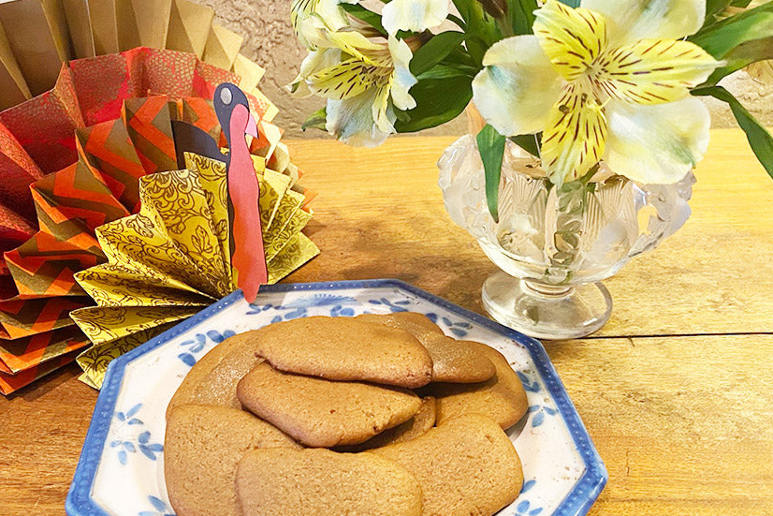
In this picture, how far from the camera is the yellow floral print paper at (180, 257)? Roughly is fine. Approximately 21 inches.
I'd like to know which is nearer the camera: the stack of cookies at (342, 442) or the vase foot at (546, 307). The stack of cookies.
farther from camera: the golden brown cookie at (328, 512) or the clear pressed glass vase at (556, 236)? The clear pressed glass vase.
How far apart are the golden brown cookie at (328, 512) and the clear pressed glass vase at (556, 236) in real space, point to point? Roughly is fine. Approximately 7 inches.
